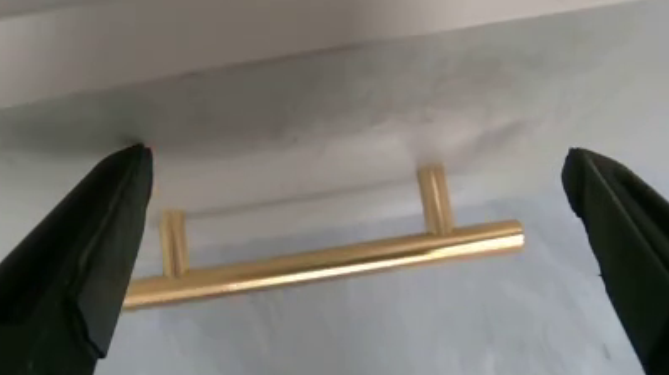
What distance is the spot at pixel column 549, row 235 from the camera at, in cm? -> 66.7 cm.
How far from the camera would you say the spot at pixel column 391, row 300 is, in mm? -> 657 mm.
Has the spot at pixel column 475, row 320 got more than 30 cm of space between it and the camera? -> Yes.
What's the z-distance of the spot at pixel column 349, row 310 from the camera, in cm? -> 65.6 cm.
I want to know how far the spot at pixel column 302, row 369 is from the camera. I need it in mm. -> 643 mm.
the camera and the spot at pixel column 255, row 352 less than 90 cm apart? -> Yes.
